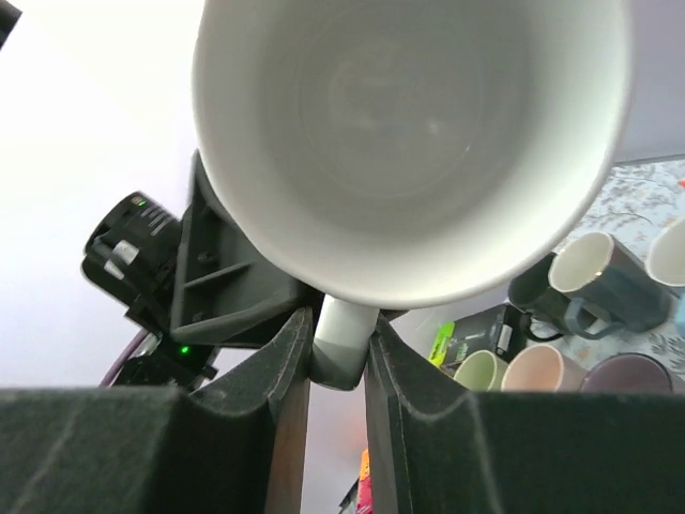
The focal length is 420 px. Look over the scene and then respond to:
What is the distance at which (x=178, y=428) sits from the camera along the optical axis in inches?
1.33

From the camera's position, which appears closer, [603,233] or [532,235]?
[532,235]

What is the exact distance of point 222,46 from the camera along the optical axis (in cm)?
9.2

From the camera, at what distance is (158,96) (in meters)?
0.70

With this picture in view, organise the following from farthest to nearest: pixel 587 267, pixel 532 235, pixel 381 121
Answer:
pixel 587 267
pixel 381 121
pixel 532 235

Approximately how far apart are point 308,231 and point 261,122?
0.101 feet

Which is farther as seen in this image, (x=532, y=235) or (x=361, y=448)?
(x=361, y=448)

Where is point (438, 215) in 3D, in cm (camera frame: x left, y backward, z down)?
(-2.6, -11.5, -1.3)

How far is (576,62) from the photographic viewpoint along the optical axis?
90 mm

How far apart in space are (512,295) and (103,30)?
771 mm

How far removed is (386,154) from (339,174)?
15 mm

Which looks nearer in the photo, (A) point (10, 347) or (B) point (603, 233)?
(B) point (603, 233)

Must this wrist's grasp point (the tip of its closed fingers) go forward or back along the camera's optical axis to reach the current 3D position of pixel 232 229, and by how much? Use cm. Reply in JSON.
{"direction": "forward", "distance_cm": 5.2}

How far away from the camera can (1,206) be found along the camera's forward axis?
69.8cm

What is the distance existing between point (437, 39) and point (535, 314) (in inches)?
20.69

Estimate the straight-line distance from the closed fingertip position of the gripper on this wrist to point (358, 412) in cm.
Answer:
72.6

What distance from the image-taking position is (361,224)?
0.388ft

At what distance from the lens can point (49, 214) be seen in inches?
27.86

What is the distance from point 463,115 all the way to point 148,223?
0.23 metres

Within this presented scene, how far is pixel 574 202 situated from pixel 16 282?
0.88 meters

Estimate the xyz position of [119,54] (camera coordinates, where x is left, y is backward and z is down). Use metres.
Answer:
(0.371, -0.690, -0.344)

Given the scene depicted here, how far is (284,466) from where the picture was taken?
2.70 inches

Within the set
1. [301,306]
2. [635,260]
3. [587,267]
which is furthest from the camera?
[587,267]

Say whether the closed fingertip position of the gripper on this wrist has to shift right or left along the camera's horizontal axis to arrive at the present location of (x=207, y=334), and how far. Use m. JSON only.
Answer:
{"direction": "left", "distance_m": 0.056}

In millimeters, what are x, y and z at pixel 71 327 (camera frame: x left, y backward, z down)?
(479, -734, 115)

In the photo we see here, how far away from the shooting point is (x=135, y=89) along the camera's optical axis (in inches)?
27.51

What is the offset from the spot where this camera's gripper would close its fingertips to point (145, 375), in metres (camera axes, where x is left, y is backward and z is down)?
(0.142, -0.154, 0.063)
